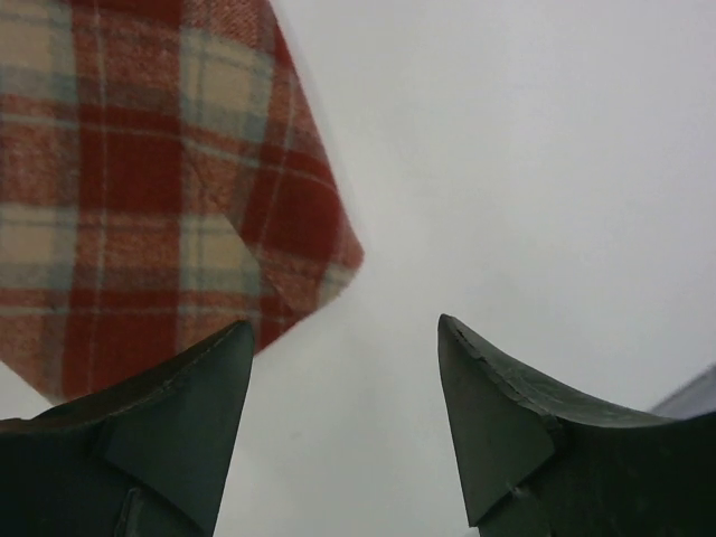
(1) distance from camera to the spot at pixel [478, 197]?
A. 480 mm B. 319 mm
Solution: B.
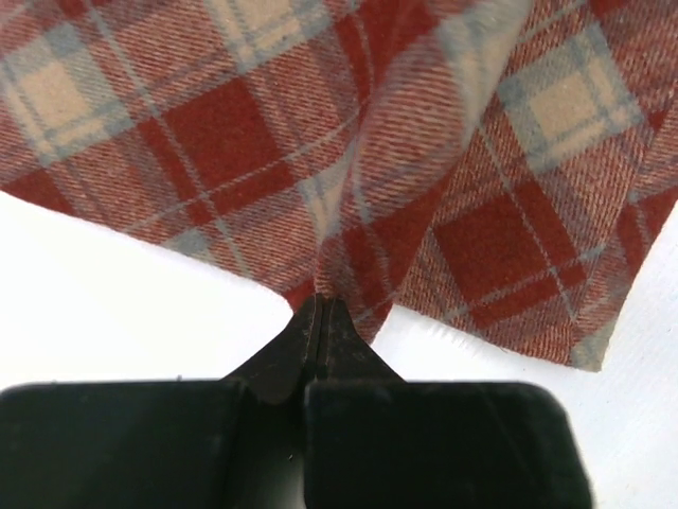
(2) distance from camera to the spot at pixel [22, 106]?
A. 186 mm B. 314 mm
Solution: A.
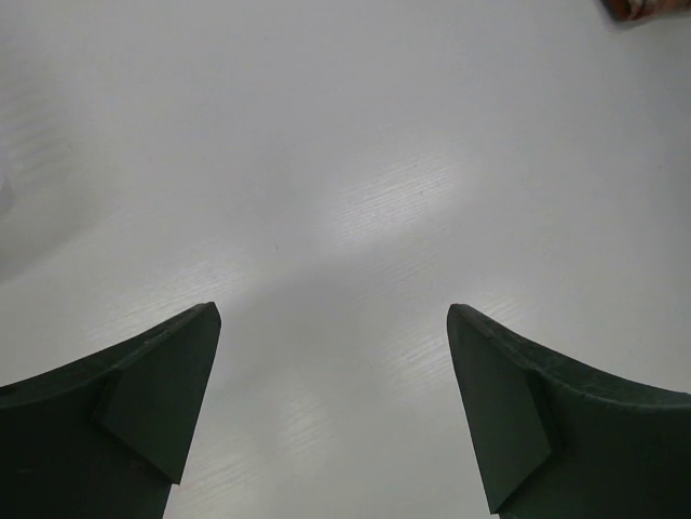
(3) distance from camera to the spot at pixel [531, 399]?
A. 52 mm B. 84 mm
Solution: B.
